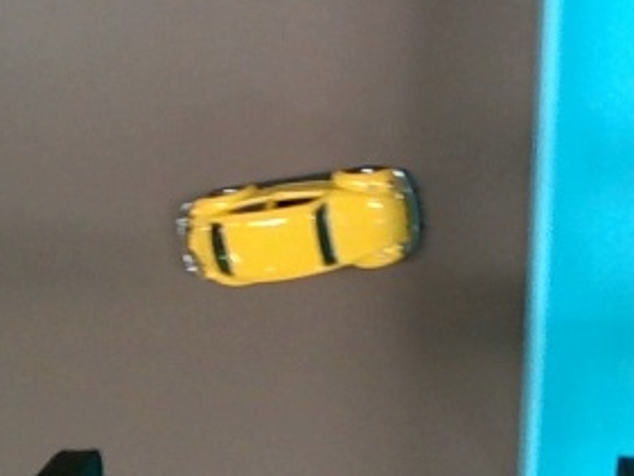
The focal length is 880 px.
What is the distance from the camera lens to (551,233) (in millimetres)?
417

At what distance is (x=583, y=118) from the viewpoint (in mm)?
398

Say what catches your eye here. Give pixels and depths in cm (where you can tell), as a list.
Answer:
- yellow beetle car [301, 231]: 40.1 cm
- turquoise bin [549, 294]

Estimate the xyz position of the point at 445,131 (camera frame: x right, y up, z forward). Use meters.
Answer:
(0.061, 0.051, 0.409)

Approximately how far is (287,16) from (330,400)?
19.4 centimetres

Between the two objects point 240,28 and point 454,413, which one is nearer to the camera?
point 240,28

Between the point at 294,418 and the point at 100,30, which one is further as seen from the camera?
the point at 294,418

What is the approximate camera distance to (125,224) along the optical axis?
1.454 feet

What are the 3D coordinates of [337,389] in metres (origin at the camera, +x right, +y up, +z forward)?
(0.012, -0.076, 0.455)

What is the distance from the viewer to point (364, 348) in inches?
17.58

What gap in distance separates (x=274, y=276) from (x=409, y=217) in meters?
0.068

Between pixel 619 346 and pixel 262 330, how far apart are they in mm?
179

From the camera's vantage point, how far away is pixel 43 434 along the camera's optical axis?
482 millimetres

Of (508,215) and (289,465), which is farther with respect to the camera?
(289,465)

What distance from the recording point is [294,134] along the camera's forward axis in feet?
1.376

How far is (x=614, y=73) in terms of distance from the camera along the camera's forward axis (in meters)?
0.390

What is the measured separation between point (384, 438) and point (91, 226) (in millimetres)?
182

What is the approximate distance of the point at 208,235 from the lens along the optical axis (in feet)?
1.354
